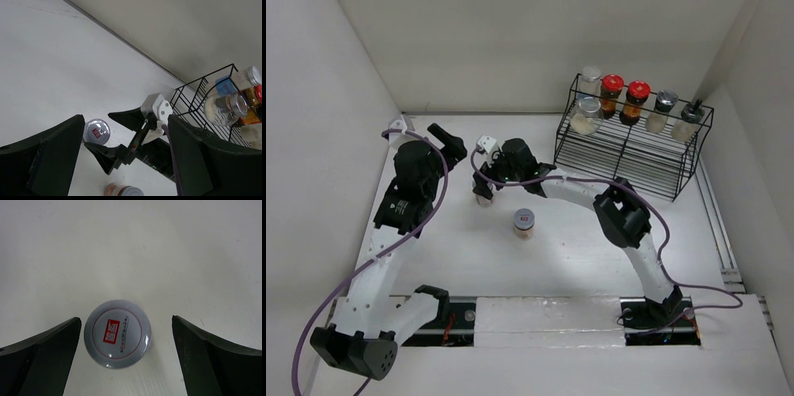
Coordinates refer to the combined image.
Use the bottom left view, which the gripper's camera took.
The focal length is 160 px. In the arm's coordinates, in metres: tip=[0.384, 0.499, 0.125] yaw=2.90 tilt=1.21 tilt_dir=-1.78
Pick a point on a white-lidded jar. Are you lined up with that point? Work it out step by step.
White-lidded jar: at (118, 333)
Going straight down, the gripper lands at: (126, 319)
Offset right in the image ≈ -0.006 m
Offset up in the image ≈ -0.013 m
Image right, in the arm's axes = (cos(yaw), sin(yaw)) = (cos(2.90), sin(2.90)) = (-0.971, 0.239)
Image up, in the arm's axes = (-sin(yaw), cos(yaw)) = (-0.239, -0.971)
Move = offset right · image right + offset up · image up = -0.006 · (-0.971, 0.239) + (-0.013) · (-0.239, -0.971) = (0.009, 0.011) m
Goal = tip + move = (0.384, 0.499) + (0.009, 0.011) = (0.393, 0.510) m
Distance to move = √(0.009² + 0.011²) = 0.014 m
Lined up (within 0.02 m)? 0.014 < 0.02, so yes
